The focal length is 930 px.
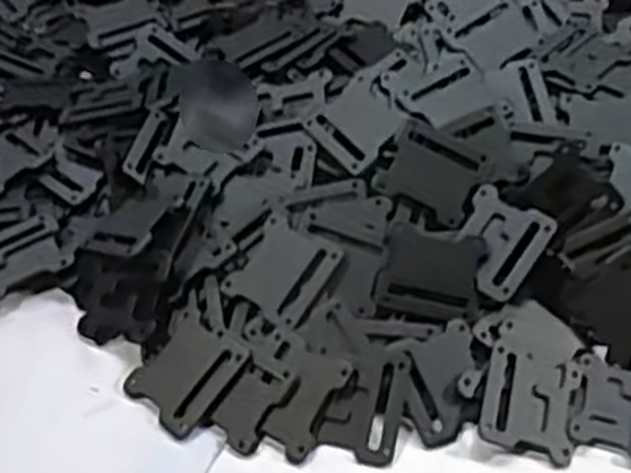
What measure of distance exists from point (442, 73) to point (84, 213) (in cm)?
21.1

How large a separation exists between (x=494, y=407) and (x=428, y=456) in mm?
37

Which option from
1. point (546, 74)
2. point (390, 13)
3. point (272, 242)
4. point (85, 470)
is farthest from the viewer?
point (390, 13)

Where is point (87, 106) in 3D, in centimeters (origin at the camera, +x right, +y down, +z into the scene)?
(-13.6, -7.7, 55.5)

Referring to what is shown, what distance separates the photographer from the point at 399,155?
0.476m

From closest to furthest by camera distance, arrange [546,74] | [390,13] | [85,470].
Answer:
[85,470] < [546,74] < [390,13]

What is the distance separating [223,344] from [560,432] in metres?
0.160

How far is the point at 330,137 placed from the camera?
49.7 centimetres

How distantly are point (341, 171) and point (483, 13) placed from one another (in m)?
0.151

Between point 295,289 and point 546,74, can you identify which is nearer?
point 295,289

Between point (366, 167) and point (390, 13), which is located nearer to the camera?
point (366, 167)

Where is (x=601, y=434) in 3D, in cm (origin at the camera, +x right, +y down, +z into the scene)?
(13.0, 9.0, 42.2)

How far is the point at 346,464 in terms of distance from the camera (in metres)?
0.416

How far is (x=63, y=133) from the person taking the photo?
54.5cm

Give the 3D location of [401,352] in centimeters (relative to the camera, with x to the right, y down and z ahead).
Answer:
(4.0, 5.4, 43.5)

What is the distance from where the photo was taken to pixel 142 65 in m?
0.571

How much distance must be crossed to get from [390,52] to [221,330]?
0.644 ft

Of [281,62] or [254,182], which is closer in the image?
[254,182]

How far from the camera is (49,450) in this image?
422 mm

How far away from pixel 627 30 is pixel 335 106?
0.190 metres

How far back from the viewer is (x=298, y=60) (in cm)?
54.4

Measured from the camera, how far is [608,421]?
426 millimetres

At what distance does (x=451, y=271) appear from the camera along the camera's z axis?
452mm
